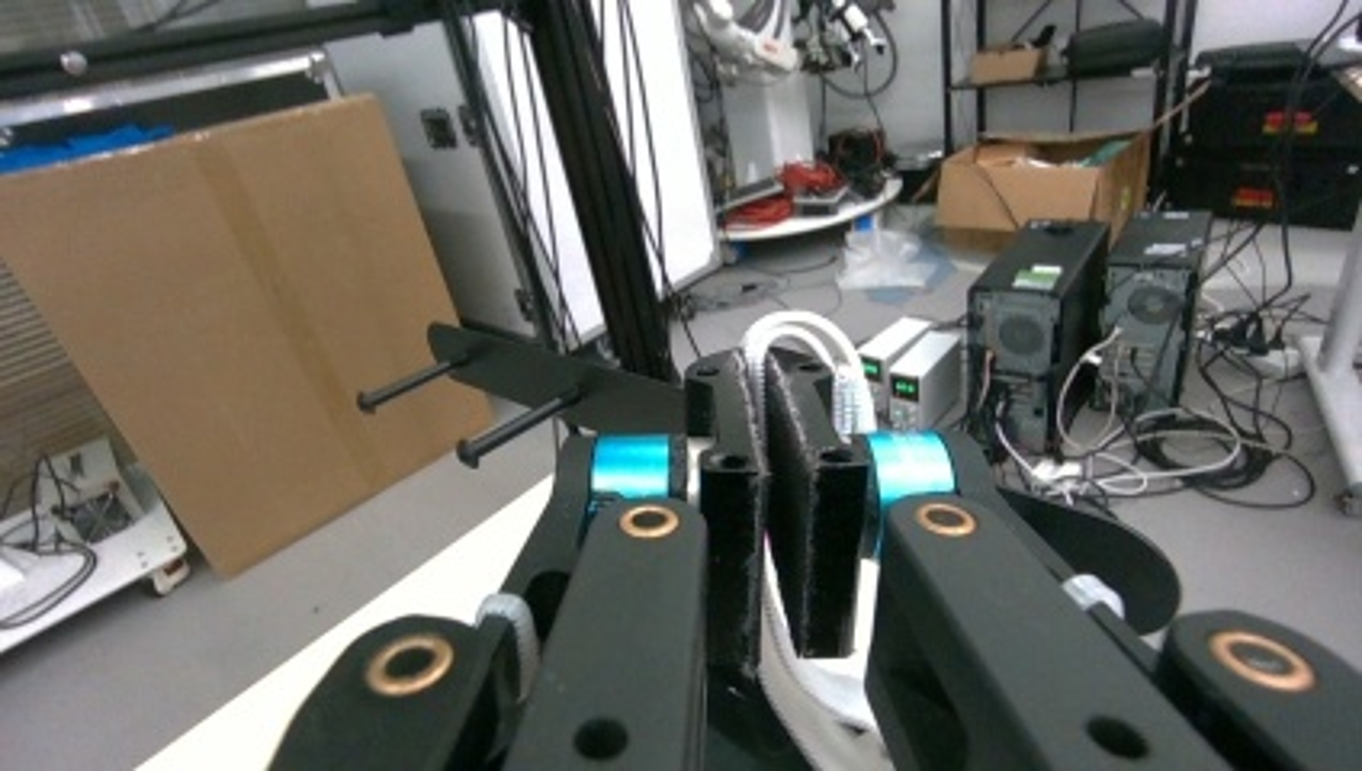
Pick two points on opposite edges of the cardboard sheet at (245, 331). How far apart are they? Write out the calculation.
Physical span ≈ 89.7 cm
Edges: (174, 138), (316, 524)
Apparent span = √((316 - 174)² + (524 - 138)²) = 411 px
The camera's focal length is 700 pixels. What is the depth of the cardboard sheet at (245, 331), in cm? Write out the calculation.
Distance = focal length · physical span / apparent span = 700 · 89.7 / 411 = 152.8 cm
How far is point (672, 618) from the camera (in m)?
0.058
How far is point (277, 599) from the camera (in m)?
1.503
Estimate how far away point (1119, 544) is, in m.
0.113
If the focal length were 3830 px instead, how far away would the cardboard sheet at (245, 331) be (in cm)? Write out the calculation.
Distance = focal length · physical span / apparent span = 3830 · 89.7 / 411 = 835.9 cm
